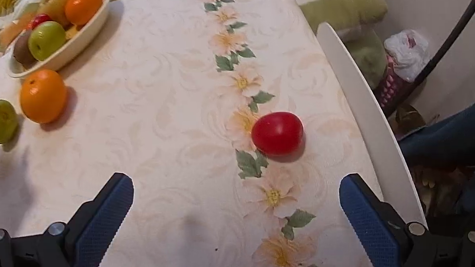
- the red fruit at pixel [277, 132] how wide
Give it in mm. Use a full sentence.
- Width-wise, the red fruit at pixel [277, 132] comes in at 35 mm.
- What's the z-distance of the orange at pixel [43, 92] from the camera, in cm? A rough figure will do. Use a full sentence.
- Seen from the camera, the orange at pixel [43, 92] lies at a depth of 18 cm.
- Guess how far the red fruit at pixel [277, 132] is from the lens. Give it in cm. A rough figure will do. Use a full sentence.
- Seen from the camera, the red fruit at pixel [277, 132] lies at a depth of 15 cm.
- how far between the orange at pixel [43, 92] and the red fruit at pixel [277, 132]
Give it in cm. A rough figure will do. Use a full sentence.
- A string stretched from the orange at pixel [43, 92] to the red fruit at pixel [277, 132] would measure 22 cm.
